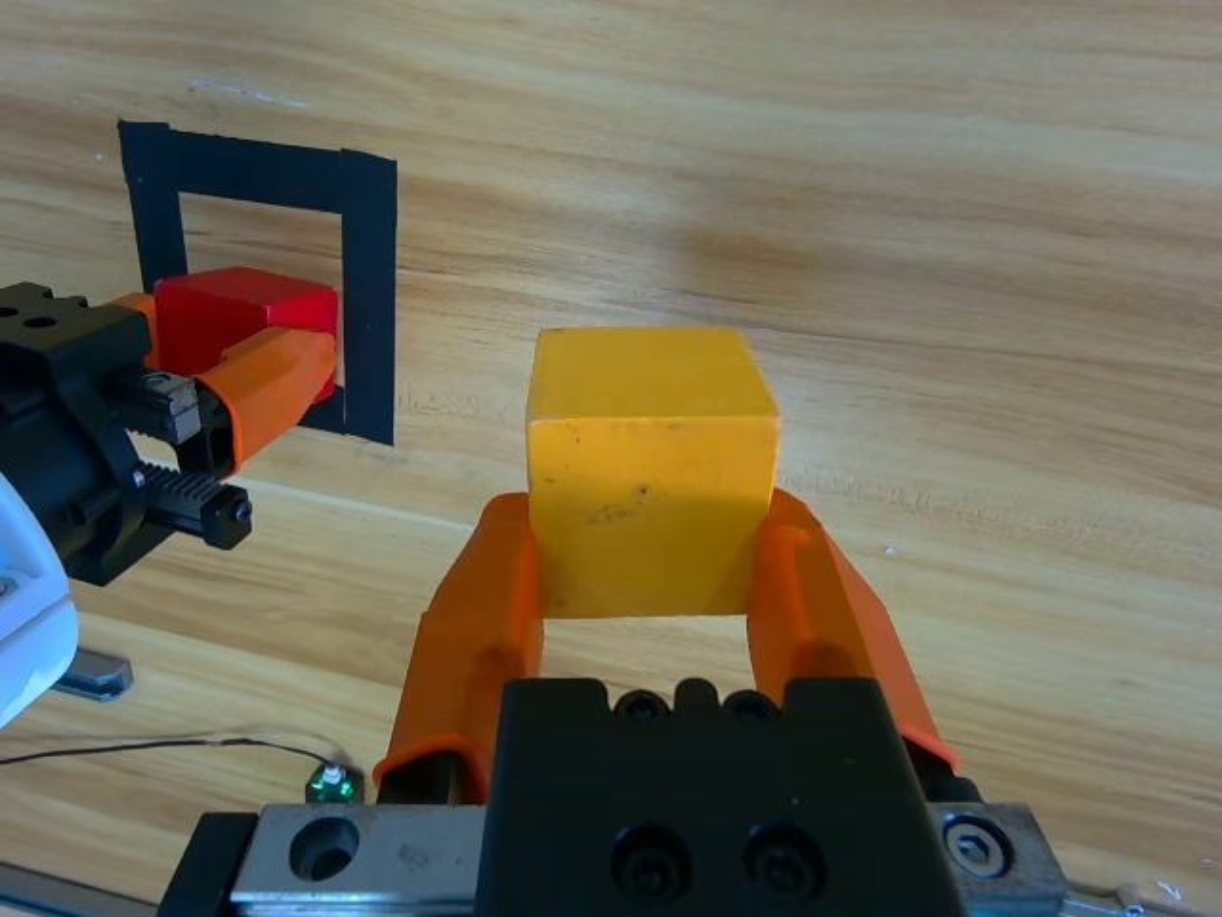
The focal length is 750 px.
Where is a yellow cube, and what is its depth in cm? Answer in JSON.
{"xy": [652, 421], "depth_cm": 11.8}
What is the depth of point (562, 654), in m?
0.311
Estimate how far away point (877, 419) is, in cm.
24.7
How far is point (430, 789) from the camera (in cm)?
8.5
